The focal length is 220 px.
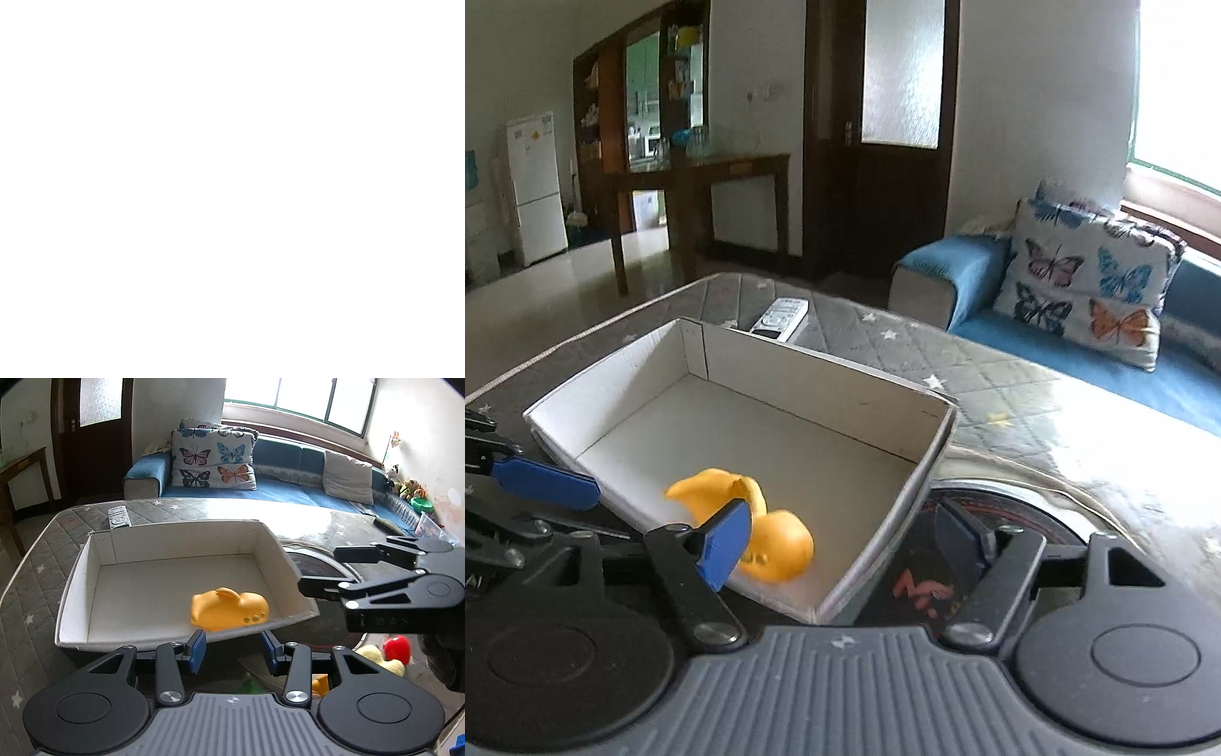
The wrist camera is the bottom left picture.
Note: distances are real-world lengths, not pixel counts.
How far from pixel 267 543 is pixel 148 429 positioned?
181.4 cm

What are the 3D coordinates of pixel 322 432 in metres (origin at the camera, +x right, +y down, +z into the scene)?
(1.085, -1.836, 2.013)

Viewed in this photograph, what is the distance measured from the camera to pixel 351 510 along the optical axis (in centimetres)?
157.5

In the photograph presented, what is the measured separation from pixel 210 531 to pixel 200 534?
18mm

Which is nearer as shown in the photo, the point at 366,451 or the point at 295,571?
the point at 295,571

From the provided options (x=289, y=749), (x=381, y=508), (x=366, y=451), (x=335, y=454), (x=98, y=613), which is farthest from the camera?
(x=366, y=451)

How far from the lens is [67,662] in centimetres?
20.1

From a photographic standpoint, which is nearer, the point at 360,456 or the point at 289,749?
the point at 289,749

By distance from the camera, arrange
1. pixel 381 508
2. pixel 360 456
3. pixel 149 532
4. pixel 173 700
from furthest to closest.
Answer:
pixel 360 456 → pixel 381 508 → pixel 149 532 → pixel 173 700

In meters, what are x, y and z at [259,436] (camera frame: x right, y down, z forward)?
(0.216, -1.258, 1.553)

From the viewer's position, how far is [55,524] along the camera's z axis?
0.402 meters

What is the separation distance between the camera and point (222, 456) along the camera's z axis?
1.358 metres

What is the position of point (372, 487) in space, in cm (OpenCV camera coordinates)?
(147.7, -101.6, 179.3)

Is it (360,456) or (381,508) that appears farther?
(360,456)

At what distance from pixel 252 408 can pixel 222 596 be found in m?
2.492

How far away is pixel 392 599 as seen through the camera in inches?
4.05

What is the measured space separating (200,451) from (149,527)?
1332 millimetres

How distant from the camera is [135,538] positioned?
29.9 centimetres

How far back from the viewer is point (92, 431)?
139.0 cm

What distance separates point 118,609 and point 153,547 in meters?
0.112

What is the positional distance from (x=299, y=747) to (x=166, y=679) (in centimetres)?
5.1

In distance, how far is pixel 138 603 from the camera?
0.915 ft

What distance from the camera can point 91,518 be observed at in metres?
0.427
